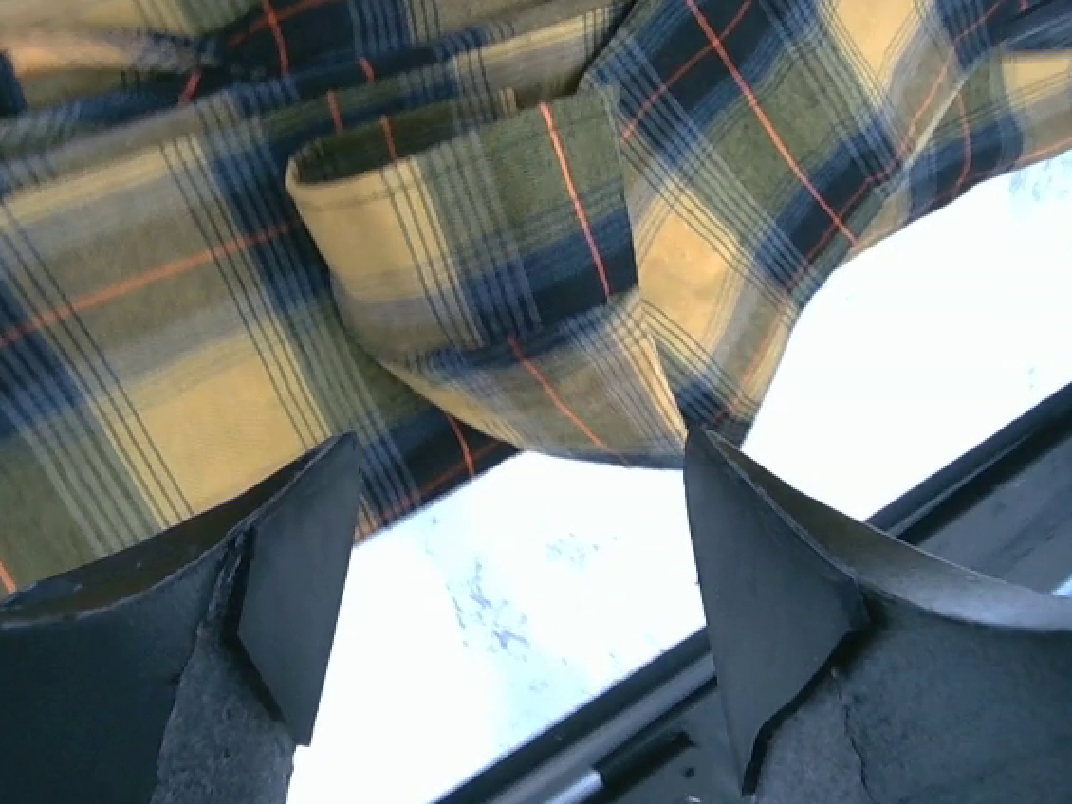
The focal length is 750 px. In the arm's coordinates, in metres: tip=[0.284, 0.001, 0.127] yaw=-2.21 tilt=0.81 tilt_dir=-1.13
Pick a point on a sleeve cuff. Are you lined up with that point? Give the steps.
Sleeve cuff: pixel (462, 220)
Spot straight below the gripper: (393, 367)
Offset right in the picture ≈ 0.011 m
Offset up in the picture ≈ 0.044 m
Picture right, in the arm's axes = (cos(yaw), sin(yaw)) = (cos(-2.21), sin(-2.21)) = (-0.597, -0.803)
Picture up, in the arm's axes = (-sin(yaw), cos(yaw)) = (0.803, -0.597)
Move = offset right × picture right + offset up × picture up = 0.011 × (-0.597, -0.803) + 0.044 × (0.803, -0.597) = (0.029, -0.035) m
Target = tip + move = (0.284, 0.001) + (0.029, -0.035) = (0.313, -0.034) m
Distance to move = √(0.029² + (-0.035)²) = 0.045 m
Lined up (within 0.02 m)? 0.045 ≥ 0.02, so no
